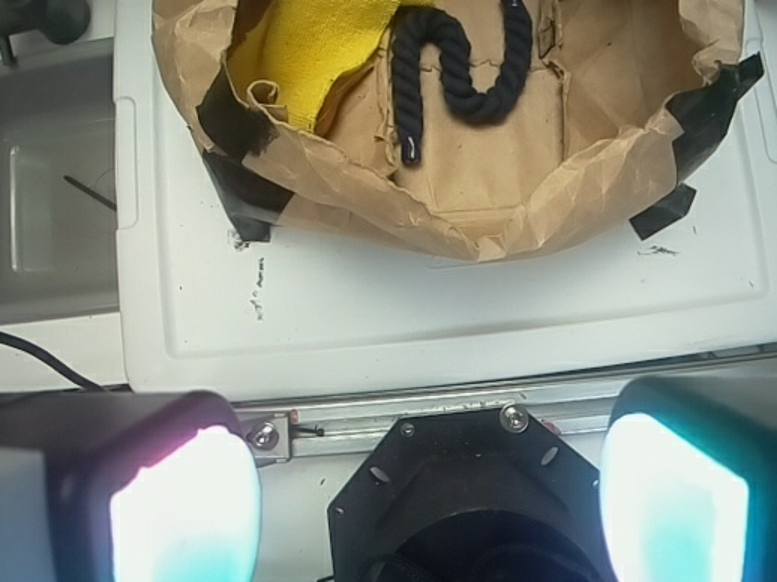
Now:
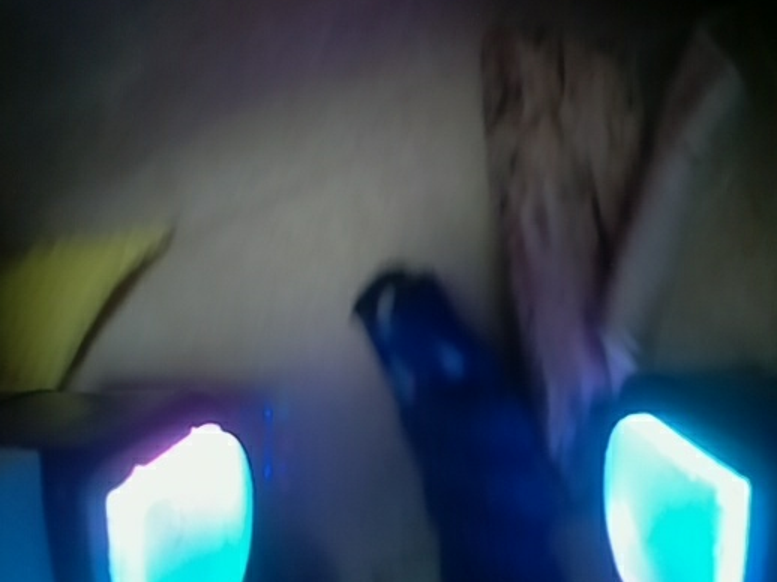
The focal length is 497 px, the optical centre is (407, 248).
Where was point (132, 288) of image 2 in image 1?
out of view
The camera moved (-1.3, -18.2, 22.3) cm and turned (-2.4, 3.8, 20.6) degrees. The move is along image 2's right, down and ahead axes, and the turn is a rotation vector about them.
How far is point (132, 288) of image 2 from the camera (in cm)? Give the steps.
Same point in image 1: out of view, so can't triangulate
Estimated depth ≈ 7.4 cm
